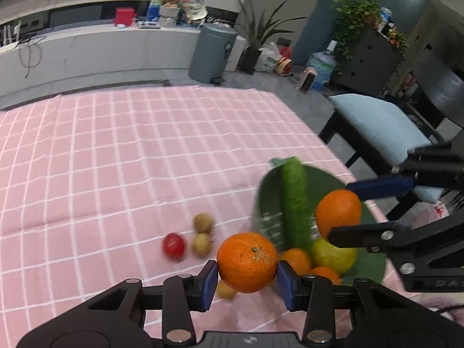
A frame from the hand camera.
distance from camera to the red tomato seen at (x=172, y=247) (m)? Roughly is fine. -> 0.25 m
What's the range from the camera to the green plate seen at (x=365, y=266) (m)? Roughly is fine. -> 0.29 m
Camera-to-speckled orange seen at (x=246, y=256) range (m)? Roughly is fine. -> 0.15 m
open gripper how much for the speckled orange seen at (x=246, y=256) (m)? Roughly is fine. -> 0.04 m
